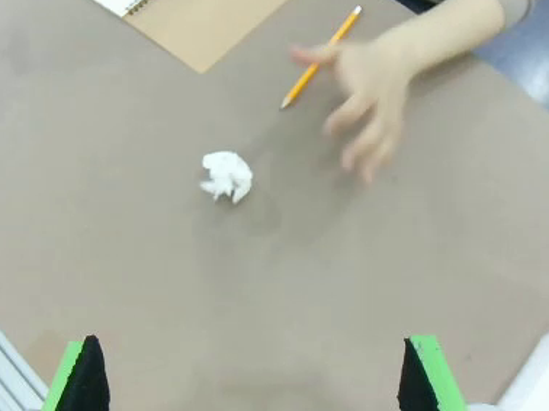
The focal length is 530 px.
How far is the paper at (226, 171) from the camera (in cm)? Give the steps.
Real span ≈ 4.2 cm
Edge pixels: (225, 194), (228, 151)
Span in the image = √((228 - 225)² + (194 - 151)²) = 43 px
Distance = focal length · real span / span in the image = 530 · 4.2 / 43 = 51.8 cm
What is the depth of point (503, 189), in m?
0.531
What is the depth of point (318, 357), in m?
0.469
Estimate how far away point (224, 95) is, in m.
0.573
